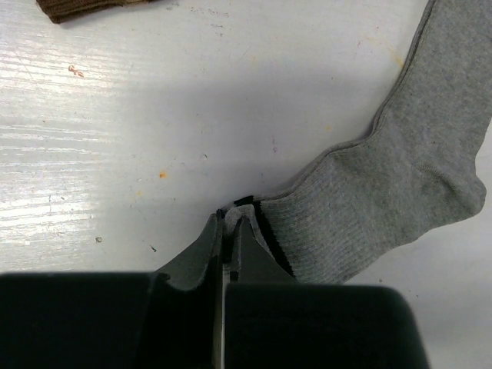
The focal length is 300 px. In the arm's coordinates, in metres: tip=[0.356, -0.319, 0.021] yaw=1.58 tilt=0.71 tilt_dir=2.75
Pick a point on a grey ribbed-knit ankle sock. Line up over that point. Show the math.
Grey ribbed-knit ankle sock: at (374, 192)
Going straight down, the gripper lands at: (227, 215)
Error right in the image ~ 0.087 m
Error up in the image ~ 0.007 m
Image right, in the arm's axes = (cos(yaw), sin(yaw)) = (cos(1.58), sin(1.58)) = (-0.009, 1.000)
Image up, in the arm's axes = (-sin(yaw), cos(yaw)) = (-1.000, -0.009)
Move = error right * image right + error up * image up = 0.087 * (-0.009, 1.000) + 0.007 * (-1.000, -0.009) = (-0.008, 0.087) m
New position = tip + move = (0.356, -0.319) + (-0.008, 0.087) = (0.348, -0.232) m
Distance to move = sqrt((-0.008)**2 + 0.087**2) = 0.087 m
Lined up already (within 0.02 m)? 0.087 >= 0.02, so no
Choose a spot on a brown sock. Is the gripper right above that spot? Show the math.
Brown sock: at (60, 11)
Going straight down, the gripper lands at: (227, 215)
Error right in the image ~ -0.065 m
Error up in the image ~ 0.088 m
Image right, in the arm's axes = (cos(yaw), sin(yaw)) = (cos(1.58), sin(1.58)) = (-0.009, 1.000)
Image up, in the arm's axes = (-sin(yaw), cos(yaw)) = (-1.000, -0.009)
Move = error right * image right + error up * image up = -0.065 * (-0.009, 1.000) + 0.088 * (-1.000, -0.009) = (-0.087, -0.066) m
New position = tip + move = (0.356, -0.319) + (-0.087, -0.066) = (0.269, -0.385) m
Distance to move = sqrt((-0.087)**2 + (-0.066)**2) = 0.109 m
Lined up (within 0.02 m)? 0.109 >= 0.02, so no
